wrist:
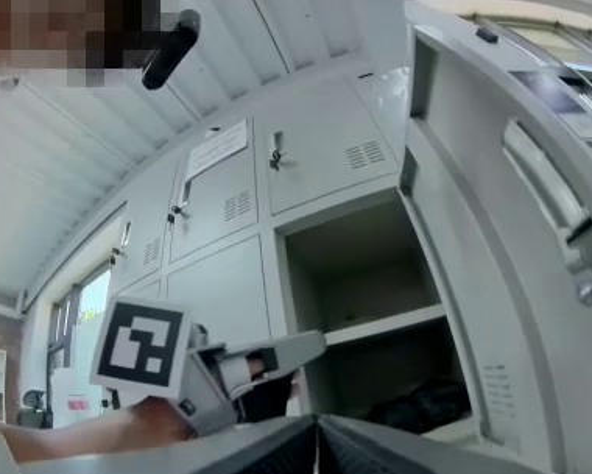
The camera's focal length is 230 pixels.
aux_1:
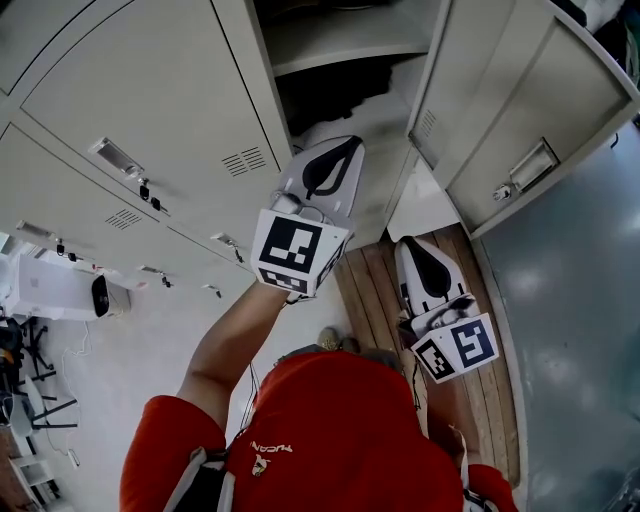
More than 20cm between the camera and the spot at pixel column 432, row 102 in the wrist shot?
yes
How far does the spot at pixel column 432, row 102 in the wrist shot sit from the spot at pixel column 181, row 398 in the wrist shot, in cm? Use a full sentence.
The distance separating the spot at pixel column 181, row 398 in the wrist shot and the spot at pixel column 432, row 102 in the wrist shot is roughly 37.3cm.
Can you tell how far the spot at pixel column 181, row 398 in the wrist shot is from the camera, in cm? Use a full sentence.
Measured from the camera, the spot at pixel column 181, row 398 in the wrist shot is 12.4cm away.
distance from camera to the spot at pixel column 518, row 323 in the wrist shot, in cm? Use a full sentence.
The scene depth at the spot at pixel column 518, row 323 in the wrist shot is 13.5cm.
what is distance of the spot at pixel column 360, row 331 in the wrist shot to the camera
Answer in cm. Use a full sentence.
From where the picture was taken, the spot at pixel column 360, row 331 in the wrist shot is about 36.3cm away.
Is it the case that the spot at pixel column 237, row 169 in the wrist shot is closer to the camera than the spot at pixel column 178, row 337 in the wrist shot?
no
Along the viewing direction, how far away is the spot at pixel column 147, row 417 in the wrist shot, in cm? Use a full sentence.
From the lens, the spot at pixel column 147, row 417 in the wrist shot is about 13.0cm away.
